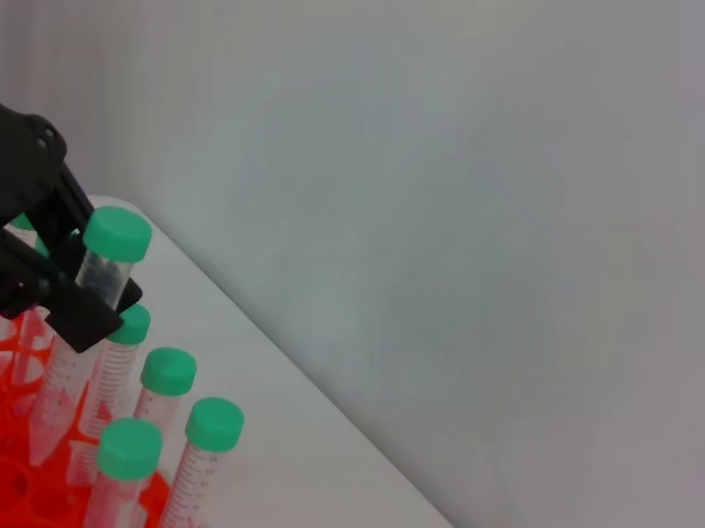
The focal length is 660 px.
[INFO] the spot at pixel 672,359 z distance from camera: 35.6 cm.
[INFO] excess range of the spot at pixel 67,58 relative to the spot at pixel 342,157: 28.6 cm.
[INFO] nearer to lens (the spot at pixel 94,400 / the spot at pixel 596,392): The spot at pixel 94,400.
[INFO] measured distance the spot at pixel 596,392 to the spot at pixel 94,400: 26.9 cm.
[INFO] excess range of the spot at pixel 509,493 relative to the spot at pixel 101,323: 19.5 cm.
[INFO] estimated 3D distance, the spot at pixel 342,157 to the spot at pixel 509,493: 26.6 cm.
